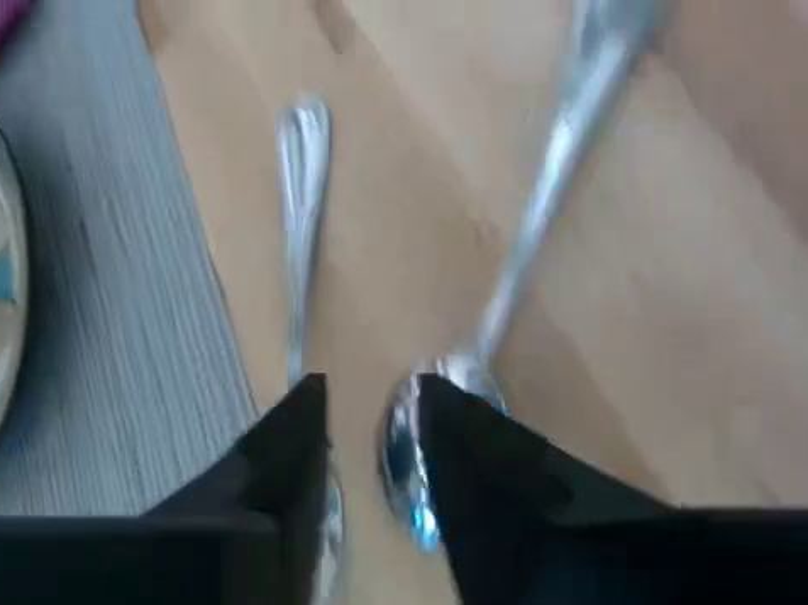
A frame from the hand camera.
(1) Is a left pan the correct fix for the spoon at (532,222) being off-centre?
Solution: no
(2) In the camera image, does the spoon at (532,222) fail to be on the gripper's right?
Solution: no
